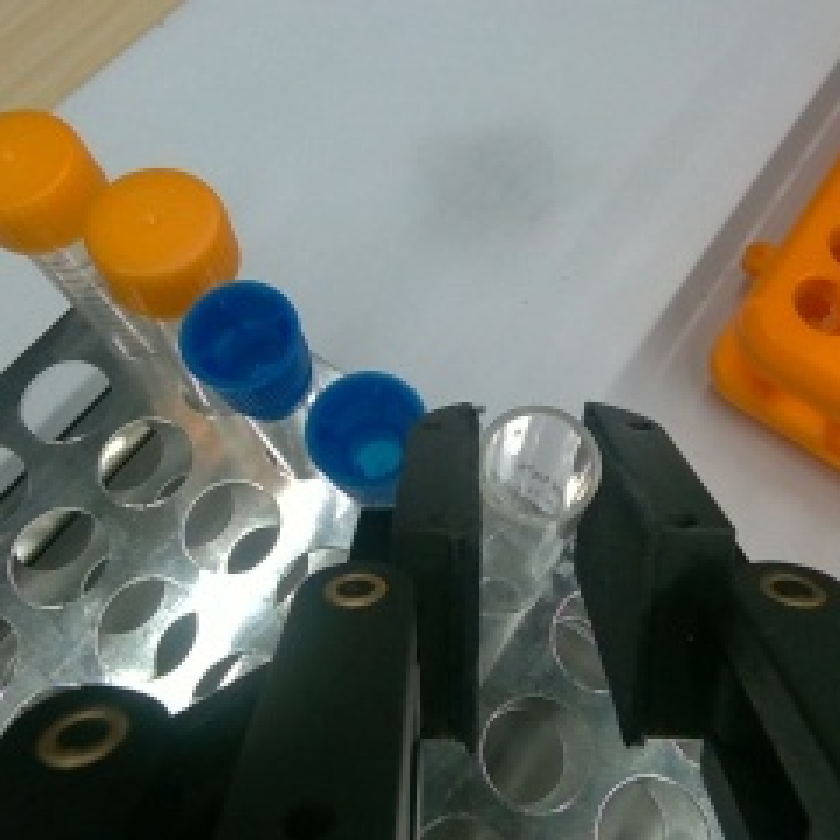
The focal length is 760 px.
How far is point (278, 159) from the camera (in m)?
0.280
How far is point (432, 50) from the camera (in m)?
0.304
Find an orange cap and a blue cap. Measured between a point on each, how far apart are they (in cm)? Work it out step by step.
Orange cap: at (29, 180), depth ≈ 11.6 cm
Blue cap: at (243, 351), depth ≈ 10.3 cm
Difference in the image plane ≈ 4.6 cm
Depth difference = 11.6 − 10.3 = 1.3 cm
Straight-line distance = √(difference in the image plane² + depth difference²) = √(4.6² + 1.3²) = 4.8 cm
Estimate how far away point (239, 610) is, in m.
0.141
